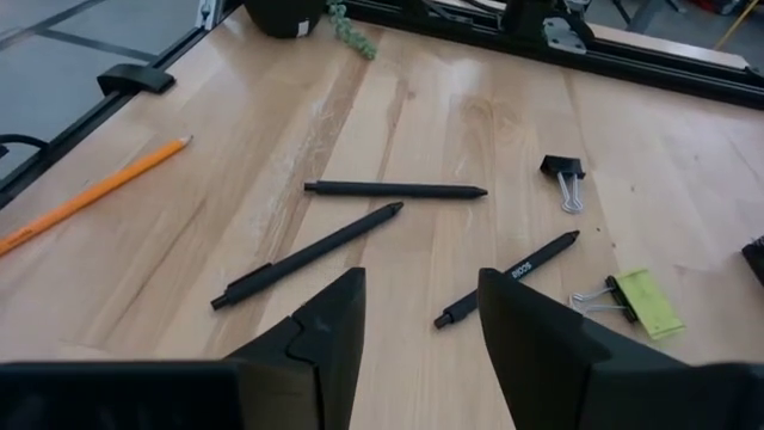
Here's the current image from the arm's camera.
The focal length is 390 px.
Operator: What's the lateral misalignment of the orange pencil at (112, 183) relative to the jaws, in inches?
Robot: 7.9 in to the left
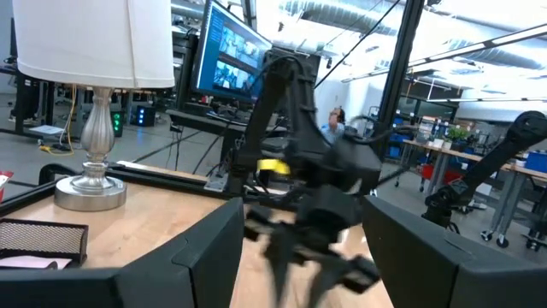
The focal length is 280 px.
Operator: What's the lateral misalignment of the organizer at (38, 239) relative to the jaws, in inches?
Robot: 12.9 in to the left
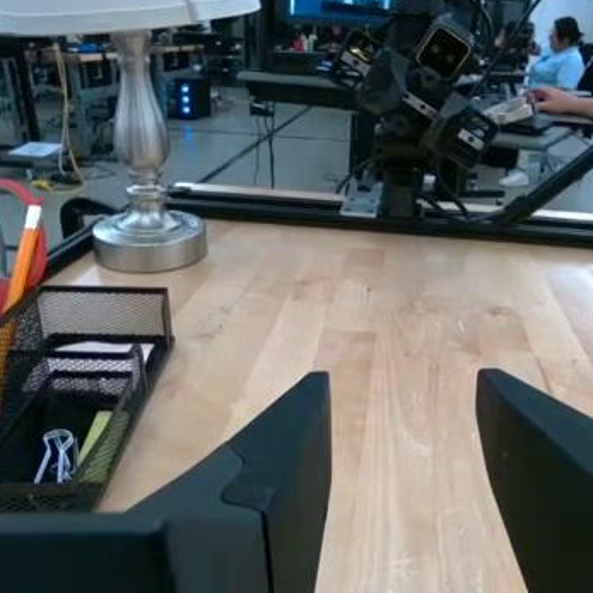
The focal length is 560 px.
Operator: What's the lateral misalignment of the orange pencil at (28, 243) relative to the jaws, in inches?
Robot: 7.7 in to the left
